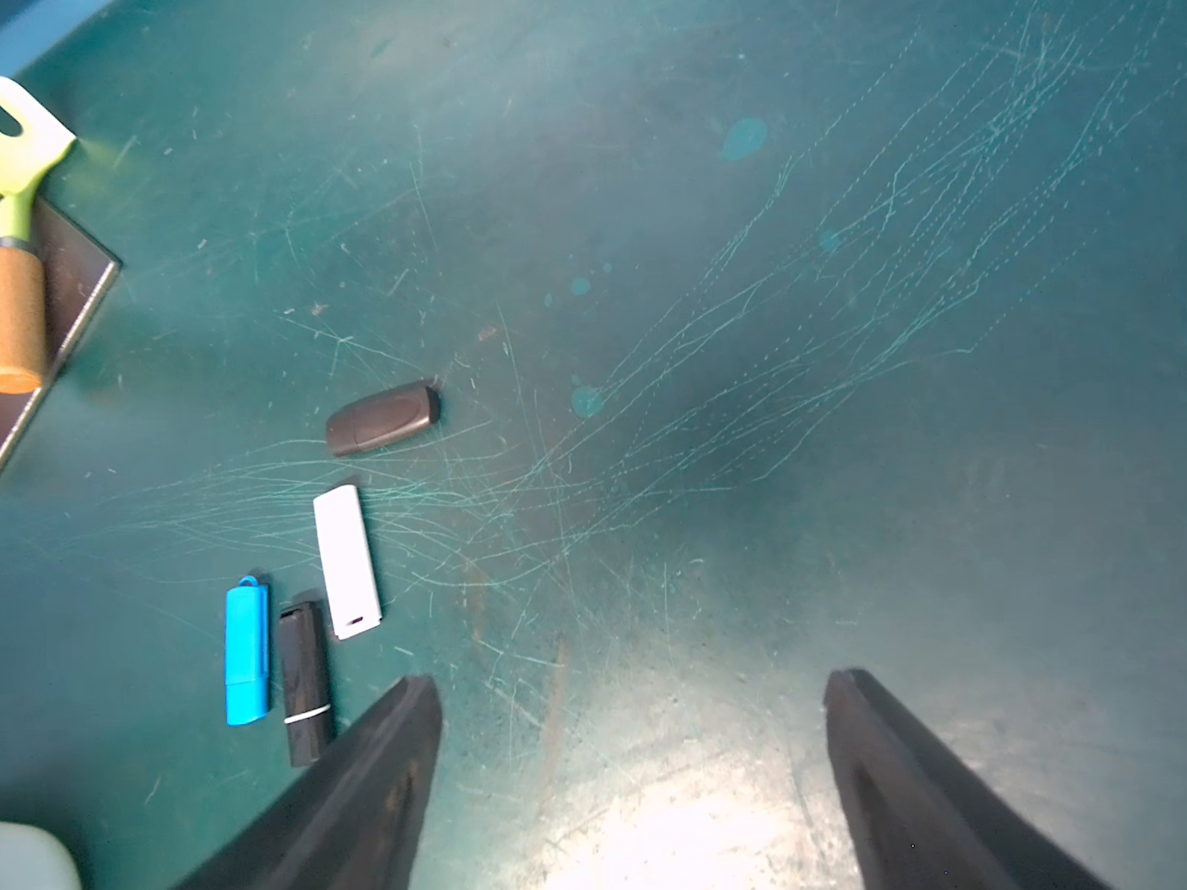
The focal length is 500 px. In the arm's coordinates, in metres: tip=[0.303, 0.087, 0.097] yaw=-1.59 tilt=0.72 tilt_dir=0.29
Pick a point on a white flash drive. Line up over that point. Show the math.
White flash drive: pixel (354, 609)
Where the gripper would land: (687, 638)
Gap right in the picture ≈ -0.140 m
Gap up in the picture ≈ 0.004 m
Picture right, in the arm's axes = (cos(yaw), sin(yaw)) = (cos(-1.59), sin(-1.59)) = (-0.019, -1.000)
Picture up, in the arm's axes = (-sin(yaw), cos(yaw)) = (1.000, -0.019)
Move = gap right × picture right + gap up × picture up = -0.140 × (-0.019, -1.000) + 0.004 × (1.000, -0.019) = (0.007, 0.140) m
Target = tip + move = (0.303, 0.087) + (0.007, 0.140) = (0.310, 0.227) m
Length of the move = √(0.007² + 0.140²) = 0.140 m
Lined up before moving (within 0.02 m)? 0.140 ≥ 0.02, so no
